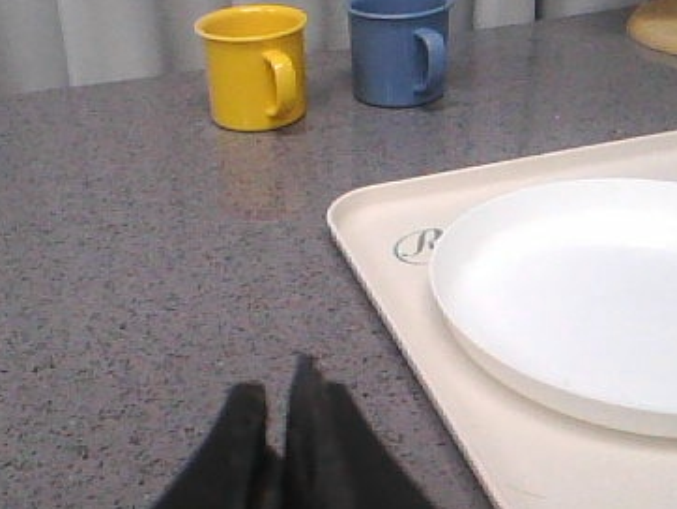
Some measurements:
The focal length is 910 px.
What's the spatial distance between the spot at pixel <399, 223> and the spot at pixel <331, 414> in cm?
39.3
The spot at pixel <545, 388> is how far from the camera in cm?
35.3
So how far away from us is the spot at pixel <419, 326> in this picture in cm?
41.3
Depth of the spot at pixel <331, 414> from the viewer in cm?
10.9
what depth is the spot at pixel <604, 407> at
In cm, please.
34.2
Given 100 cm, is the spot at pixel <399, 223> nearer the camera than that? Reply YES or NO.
YES
